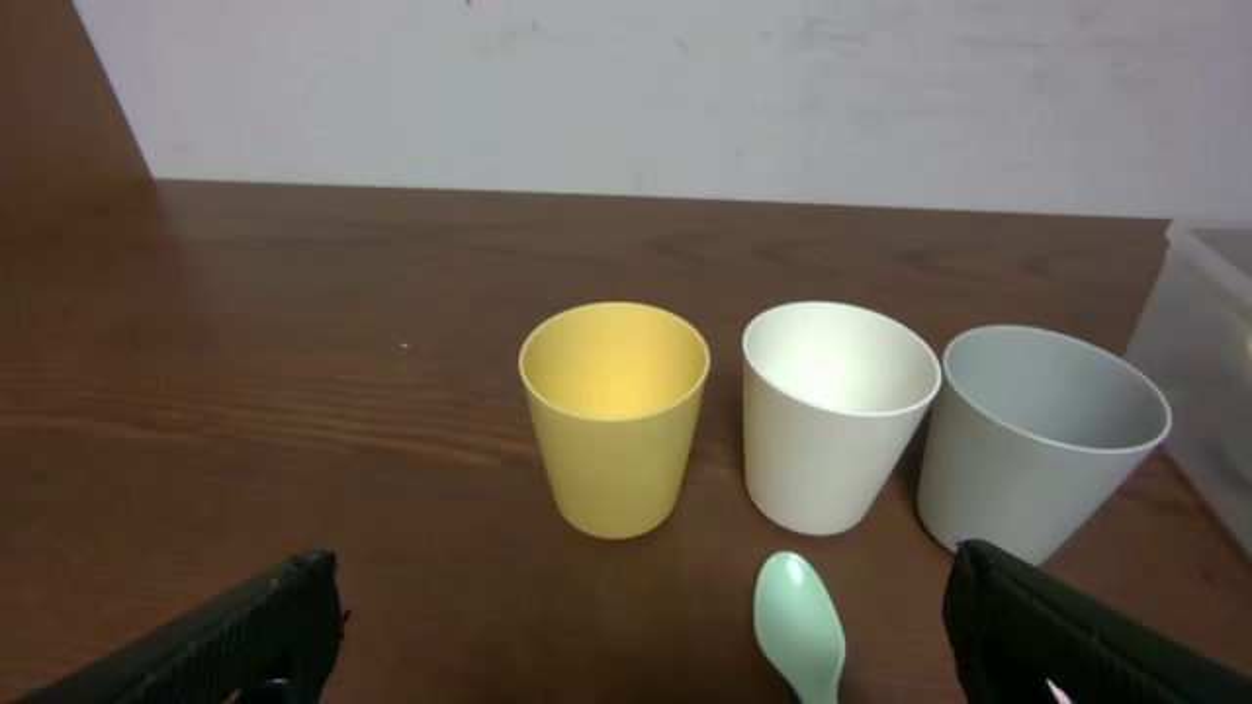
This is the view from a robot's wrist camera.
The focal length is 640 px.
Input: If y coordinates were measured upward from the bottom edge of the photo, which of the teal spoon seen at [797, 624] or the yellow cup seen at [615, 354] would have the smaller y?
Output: the teal spoon
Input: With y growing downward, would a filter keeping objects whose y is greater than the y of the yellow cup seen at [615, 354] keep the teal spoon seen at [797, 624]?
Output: yes
